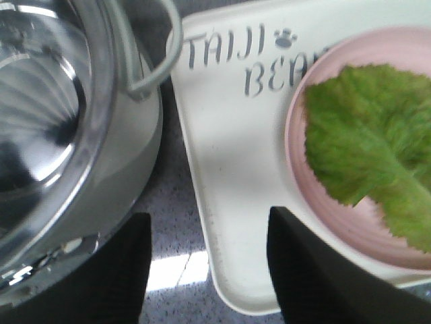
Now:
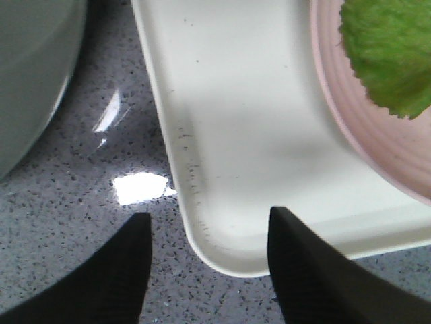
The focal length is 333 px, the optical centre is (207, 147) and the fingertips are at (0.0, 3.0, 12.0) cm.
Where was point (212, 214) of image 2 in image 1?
[230, 270]
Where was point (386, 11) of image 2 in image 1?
[331, 144]
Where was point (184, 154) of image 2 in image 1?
[212, 226]
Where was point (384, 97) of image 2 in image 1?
[336, 193]
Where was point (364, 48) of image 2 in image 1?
[321, 164]
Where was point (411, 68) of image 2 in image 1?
[350, 176]
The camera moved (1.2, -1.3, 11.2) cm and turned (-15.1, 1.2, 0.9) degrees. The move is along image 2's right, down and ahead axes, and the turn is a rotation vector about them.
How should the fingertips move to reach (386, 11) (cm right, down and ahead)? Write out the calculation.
Same point in image 1: (331, 144)
Lens distortion: small
Corrected for the turn = (331, 144) rotated by (15.1, -1.2, -0.9) degrees = (327, 52)
Shift in x = 327 - 386 = -59 px
Pixels from centre = 327 - 207 = 120 px
Depth = (focal length · move right - pixels from centre · move ahead) / shift = (333 · 1.2 - 120 · 11.2) / (-59) = (399.6 - 1344) / (-59) = -944.4 / (-59) = 16.0 cm
Right of the camera = (x - centre x) · depth / focal length = (386 - 207) · 16.0 / 333 = 8.6 cm
Down from the camera = (y - centre y) · depth / focal length = (11 - 147) · 16.0 / 333 = -6.5 cm
Offset = (right, down, depth) - fingertips = (8.6, -6.5, 16.0) - (0.0, 3.0, 12.0) = (8.6, -9.5, 4.0) cm
If I closed now, would that point be between the fingertips? no
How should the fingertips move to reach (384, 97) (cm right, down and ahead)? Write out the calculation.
Same point in image 1: (336, 193)
Lens distortion: small
Corrected for the turn = (336, 193) rotated by (15.1, -1.2, -0.9) degrees = (328, 103)
Shift in x = 328 - 384 = -56 px
Pixels from centre = 328 - 207 = 121 px
Depth = (focal length · move right - pixels from centre · move ahead) / shift = (333 · 1.2 - 121 · 11.2) / (-56) = (399.6 - 1355.2) / (-56) = -955.6 / (-56) = 17.1 cm
Right of the camera = (x - centre x) · depth / focal length = (384 - 207) · 17.1 / 333 = 9.1 cm
Down from the camera = (y - centre y) · depth / focal length = (97 - 147) · 17.1 / 333 = -2.6 cm
Offset = (right, down, depth) - fingertips = (9.1, -2.6, 17.1) - (0.0, 3.0, 12.0) = (9.1, -5.6, 5.1) cm
If I closed now, would that point be between the fingertips? no
